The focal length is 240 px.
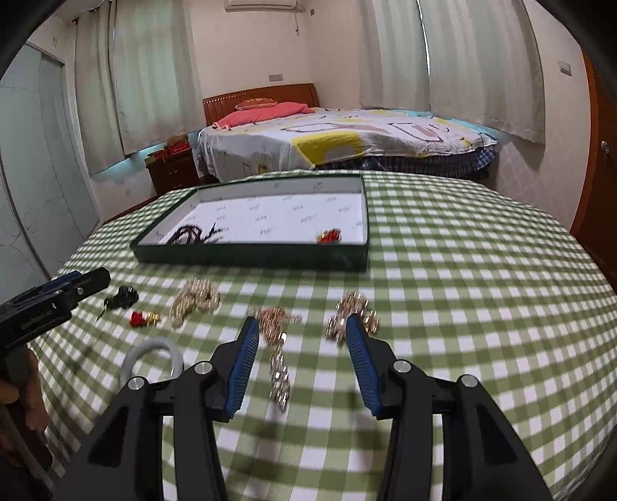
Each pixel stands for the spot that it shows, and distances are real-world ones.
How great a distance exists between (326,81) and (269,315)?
9.527 feet

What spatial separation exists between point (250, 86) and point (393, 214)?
8.761ft

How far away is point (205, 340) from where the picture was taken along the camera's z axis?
0.19 metres

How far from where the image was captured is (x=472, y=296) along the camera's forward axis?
0.18m

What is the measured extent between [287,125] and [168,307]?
946 millimetres

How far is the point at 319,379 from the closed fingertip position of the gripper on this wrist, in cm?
5.1

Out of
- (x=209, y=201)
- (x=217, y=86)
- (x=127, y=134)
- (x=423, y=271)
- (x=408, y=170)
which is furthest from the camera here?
(x=217, y=86)

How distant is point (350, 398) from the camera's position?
0.450ft

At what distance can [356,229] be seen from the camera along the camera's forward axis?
29.4 centimetres

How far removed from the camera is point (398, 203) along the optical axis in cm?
34.6

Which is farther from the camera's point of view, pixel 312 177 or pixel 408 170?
pixel 408 170

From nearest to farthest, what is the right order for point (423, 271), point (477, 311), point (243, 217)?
point (477, 311), point (423, 271), point (243, 217)

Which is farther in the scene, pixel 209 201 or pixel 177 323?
pixel 209 201

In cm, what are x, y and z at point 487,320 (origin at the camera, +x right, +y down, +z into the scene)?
(16.8, 5.0, 16.0)

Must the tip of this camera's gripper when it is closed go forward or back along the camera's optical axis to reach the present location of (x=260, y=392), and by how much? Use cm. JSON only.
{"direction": "forward", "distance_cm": 1.9}

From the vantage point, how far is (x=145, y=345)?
0.593 feet

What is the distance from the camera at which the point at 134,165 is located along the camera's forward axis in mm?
1841

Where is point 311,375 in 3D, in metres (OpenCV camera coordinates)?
(0.007, 0.079, 0.156)

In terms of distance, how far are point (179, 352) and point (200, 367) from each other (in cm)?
13.0

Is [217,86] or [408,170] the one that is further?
[217,86]

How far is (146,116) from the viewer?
5.254ft

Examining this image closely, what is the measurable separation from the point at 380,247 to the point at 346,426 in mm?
196

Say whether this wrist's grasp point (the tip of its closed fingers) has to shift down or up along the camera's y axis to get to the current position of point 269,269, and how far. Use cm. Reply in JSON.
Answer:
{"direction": "up", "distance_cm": 3.1}

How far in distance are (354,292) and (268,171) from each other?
62.7 centimetres

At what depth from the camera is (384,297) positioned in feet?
0.67

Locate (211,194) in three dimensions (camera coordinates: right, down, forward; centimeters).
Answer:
(-18.1, -14.2, 43.9)

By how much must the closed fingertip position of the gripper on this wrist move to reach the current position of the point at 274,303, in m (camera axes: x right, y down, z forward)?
(-0.026, -0.001, 0.087)
